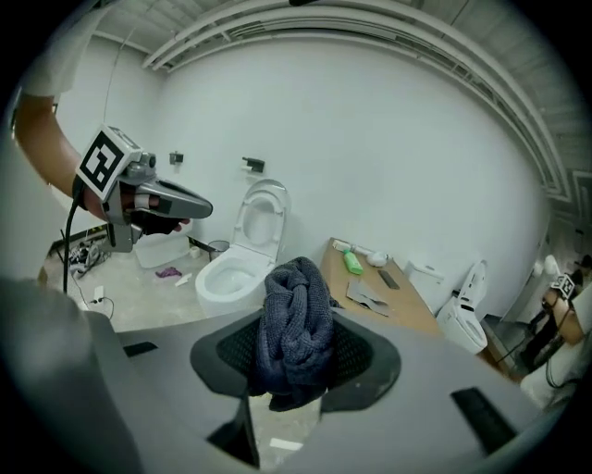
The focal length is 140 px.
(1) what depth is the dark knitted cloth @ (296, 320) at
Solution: 3.3 inches
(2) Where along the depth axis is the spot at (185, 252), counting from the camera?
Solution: 51.1 inches
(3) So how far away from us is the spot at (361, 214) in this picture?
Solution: 39.2 inches
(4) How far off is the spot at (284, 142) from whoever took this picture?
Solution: 37.9 inches
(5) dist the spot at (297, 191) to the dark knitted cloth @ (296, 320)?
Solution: 41.8 inches
